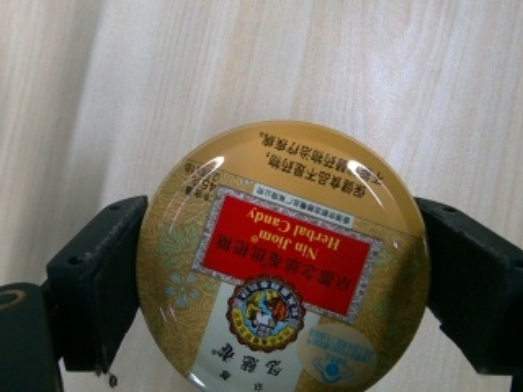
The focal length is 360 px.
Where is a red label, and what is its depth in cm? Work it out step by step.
Pixel: (263, 242)
Edge pixels: (214, 230), (358, 280)
Span in the image = √((358 − 214)² + (280 − 230)²) = 152 px
Actual span ≈ 3.4 cm
Distance = focal length × actual span / span in the image = 360 × 3.4 / 152 = 8.1 cm
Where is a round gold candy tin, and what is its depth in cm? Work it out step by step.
Pixel: (285, 267)
Edge pixels: (138, 257), (425, 257)
Span in the image = 425 − 138 = 287 px
Actual span ≈ 6.6 cm
Distance = focal length × actual span / span in the image = 360 × 6.6 / 287 = 8.3 cm
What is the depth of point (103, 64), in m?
0.139
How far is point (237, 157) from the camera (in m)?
0.080
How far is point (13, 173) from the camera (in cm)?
13.7
